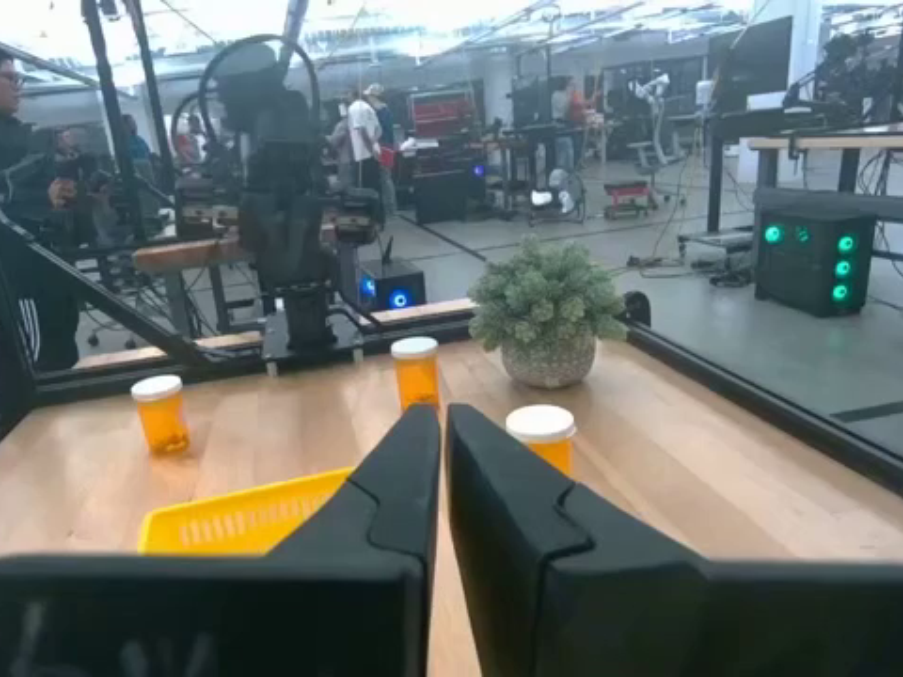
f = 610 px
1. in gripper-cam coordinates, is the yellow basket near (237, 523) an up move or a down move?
down
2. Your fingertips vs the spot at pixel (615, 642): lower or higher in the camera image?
higher
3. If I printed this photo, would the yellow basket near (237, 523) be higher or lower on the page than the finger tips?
lower
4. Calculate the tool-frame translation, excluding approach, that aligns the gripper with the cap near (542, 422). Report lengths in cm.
right 9.9 centimeters, down 14.0 centimeters
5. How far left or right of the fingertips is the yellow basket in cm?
left 9.8 centimeters
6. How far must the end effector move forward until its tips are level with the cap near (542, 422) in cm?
roughly 26.0 centimeters
